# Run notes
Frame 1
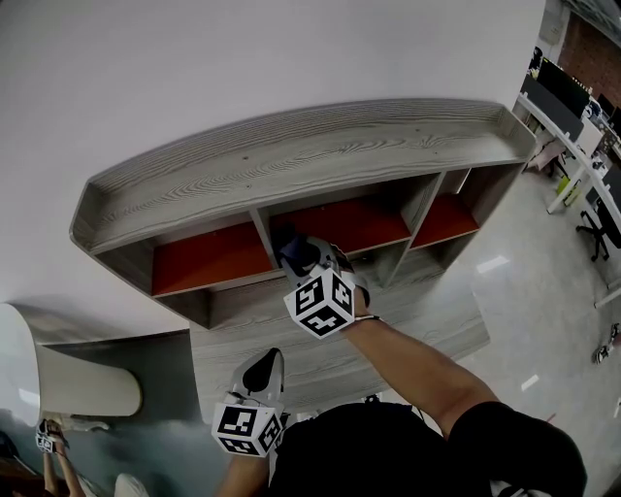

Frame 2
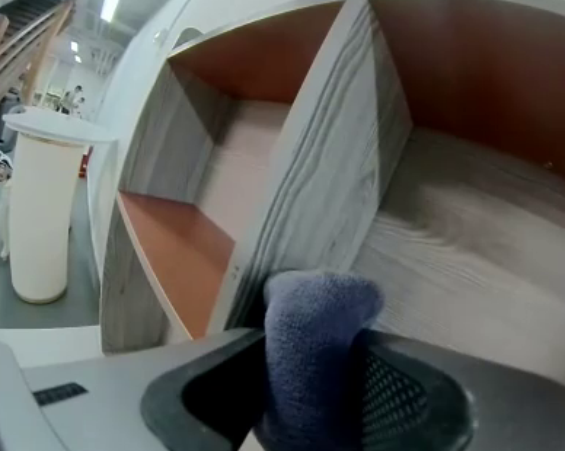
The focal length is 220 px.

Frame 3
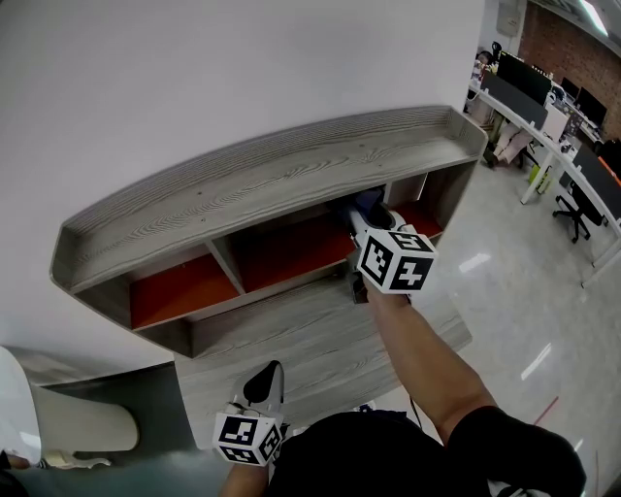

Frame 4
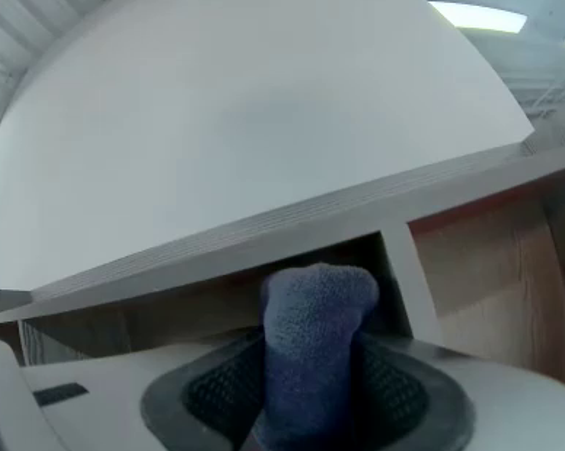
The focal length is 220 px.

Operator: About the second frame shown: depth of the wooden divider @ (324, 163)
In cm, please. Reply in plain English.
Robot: 10.4 centimetres.
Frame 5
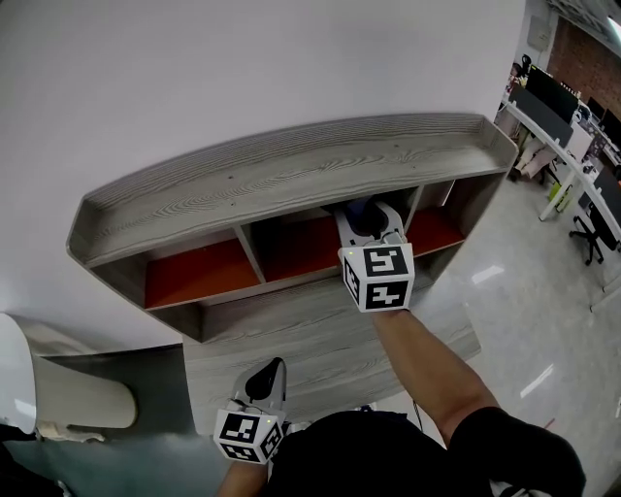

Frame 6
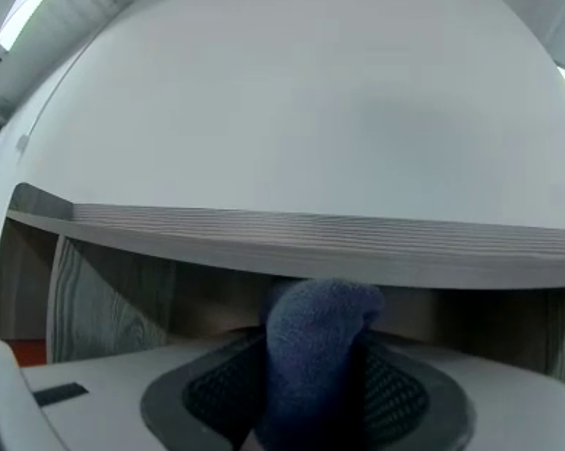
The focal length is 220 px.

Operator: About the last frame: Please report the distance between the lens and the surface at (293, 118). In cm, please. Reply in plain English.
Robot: I'd estimate 27.3 centimetres.
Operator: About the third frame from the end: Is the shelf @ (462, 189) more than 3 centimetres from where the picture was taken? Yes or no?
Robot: yes
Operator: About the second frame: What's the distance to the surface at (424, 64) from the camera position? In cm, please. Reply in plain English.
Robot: The surface at (424, 64) sits about 9.5 centimetres away.
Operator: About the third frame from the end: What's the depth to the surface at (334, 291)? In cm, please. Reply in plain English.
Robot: The camera is 8.8 centimetres from the surface at (334, 291).
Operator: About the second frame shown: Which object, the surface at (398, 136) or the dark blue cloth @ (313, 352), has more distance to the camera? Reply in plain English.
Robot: The surface at (398, 136) is the more distant one.
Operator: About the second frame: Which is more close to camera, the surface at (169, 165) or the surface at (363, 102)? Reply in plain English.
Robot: It's the surface at (363, 102).
